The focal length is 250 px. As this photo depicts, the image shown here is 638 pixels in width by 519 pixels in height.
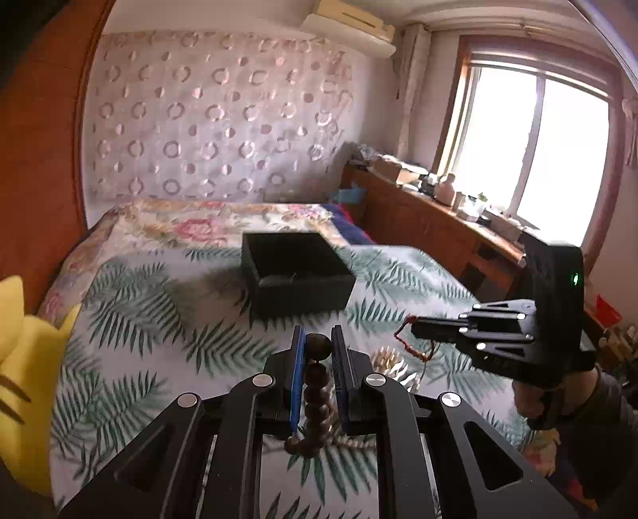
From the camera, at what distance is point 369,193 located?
197.7 cm

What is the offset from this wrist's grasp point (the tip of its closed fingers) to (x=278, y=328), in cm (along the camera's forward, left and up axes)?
(15.4, 4.8, -3.3)

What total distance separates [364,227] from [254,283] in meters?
1.900

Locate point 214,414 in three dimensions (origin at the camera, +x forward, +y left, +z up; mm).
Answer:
(65, 34, -46)

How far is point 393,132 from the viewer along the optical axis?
1.965 meters

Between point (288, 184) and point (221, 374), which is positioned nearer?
point (221, 374)

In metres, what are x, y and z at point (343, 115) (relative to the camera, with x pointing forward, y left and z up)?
(1.913, -0.226, 1.437)

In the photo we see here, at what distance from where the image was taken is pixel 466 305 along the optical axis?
1.353 ft

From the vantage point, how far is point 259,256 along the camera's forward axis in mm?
367

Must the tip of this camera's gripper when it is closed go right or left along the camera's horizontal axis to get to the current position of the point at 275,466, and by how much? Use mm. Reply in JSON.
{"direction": "left", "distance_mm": 35}

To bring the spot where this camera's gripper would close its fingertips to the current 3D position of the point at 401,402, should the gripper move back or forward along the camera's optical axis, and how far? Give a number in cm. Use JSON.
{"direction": "back", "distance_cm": 6.5}

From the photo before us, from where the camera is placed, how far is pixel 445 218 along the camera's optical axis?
136.0 cm

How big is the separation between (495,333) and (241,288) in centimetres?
30.5

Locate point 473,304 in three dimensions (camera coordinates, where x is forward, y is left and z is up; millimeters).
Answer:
(419, -310, -64)

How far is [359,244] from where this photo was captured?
48.89 inches

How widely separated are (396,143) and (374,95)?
0.574 metres

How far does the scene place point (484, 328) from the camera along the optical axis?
191 mm

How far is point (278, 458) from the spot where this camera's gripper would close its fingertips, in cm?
12.7

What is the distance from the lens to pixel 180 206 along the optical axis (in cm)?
118.0

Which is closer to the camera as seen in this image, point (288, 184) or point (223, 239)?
point (223, 239)

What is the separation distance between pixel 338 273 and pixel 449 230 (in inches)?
50.59

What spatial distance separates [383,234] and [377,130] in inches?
45.49

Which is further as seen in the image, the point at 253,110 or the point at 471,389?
the point at 253,110

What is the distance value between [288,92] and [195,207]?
4.162 ft

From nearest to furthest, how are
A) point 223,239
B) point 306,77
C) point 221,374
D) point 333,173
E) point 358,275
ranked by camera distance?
1. point 221,374
2. point 358,275
3. point 223,239
4. point 306,77
5. point 333,173

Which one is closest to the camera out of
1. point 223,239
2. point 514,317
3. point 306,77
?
point 514,317

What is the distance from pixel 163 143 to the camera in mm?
1445
